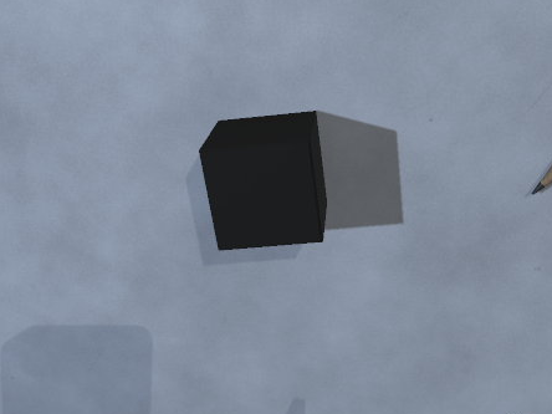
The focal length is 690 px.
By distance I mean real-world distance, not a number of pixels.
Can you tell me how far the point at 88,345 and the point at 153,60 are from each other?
145 millimetres

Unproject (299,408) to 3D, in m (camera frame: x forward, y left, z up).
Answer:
(0.343, -0.012, -0.101)

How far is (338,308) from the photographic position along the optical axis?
0.319 meters

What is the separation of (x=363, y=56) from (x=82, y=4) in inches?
4.39

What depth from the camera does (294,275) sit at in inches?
12.36

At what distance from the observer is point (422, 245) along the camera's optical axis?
0.301 metres

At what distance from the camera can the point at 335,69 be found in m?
0.276

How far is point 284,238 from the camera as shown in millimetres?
262

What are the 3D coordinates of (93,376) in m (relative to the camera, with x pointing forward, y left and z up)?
(0.348, 0.090, -0.084)

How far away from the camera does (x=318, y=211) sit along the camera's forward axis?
0.257m

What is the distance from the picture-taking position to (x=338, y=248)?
0.306m

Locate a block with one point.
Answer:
(265, 180)

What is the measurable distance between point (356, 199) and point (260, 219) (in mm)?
55

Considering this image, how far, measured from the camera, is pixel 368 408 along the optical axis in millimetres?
339
